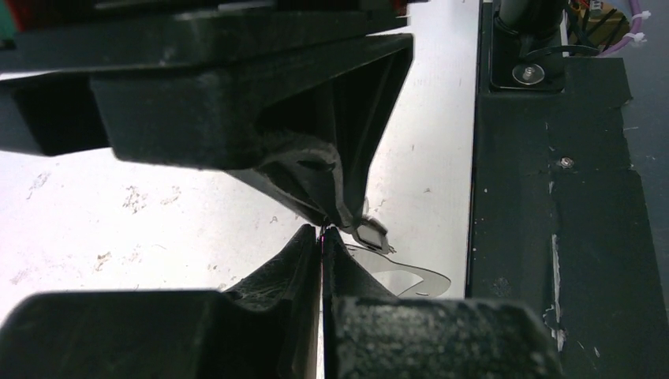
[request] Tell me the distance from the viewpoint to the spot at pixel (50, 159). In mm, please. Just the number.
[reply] 425
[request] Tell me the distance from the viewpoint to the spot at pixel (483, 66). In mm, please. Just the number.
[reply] 374
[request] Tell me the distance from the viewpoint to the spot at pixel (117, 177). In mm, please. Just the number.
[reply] 393
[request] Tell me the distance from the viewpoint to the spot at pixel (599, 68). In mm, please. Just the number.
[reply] 348
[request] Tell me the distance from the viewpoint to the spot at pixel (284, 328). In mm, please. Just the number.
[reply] 60
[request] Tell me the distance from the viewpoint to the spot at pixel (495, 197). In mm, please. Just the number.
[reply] 307
